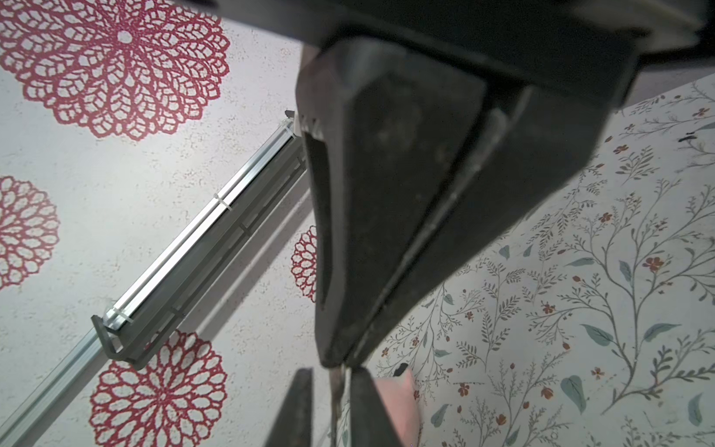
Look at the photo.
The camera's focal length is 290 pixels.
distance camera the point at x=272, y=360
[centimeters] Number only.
56.7
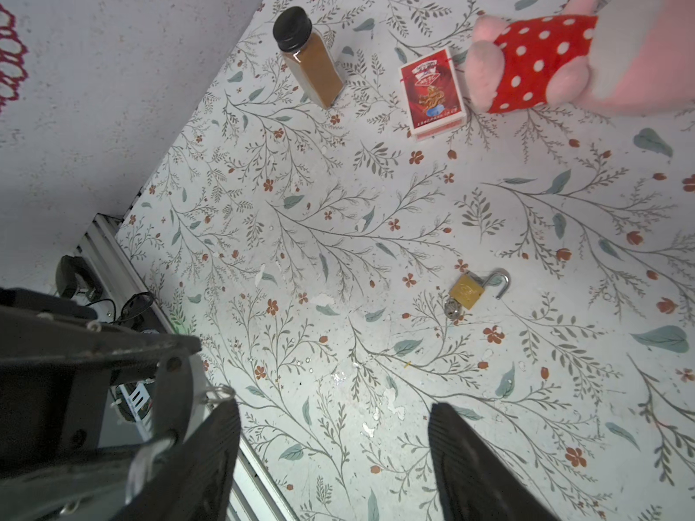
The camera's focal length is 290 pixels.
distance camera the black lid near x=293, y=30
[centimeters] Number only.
30.8
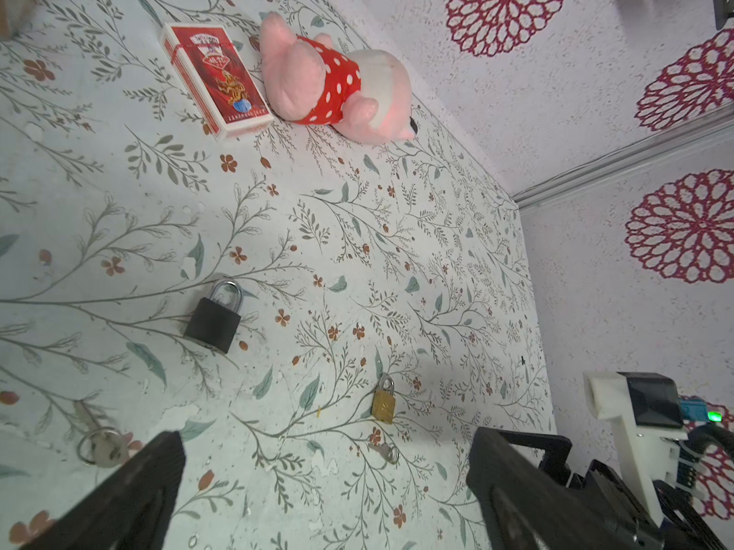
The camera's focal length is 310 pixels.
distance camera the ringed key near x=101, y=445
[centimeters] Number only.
15.5
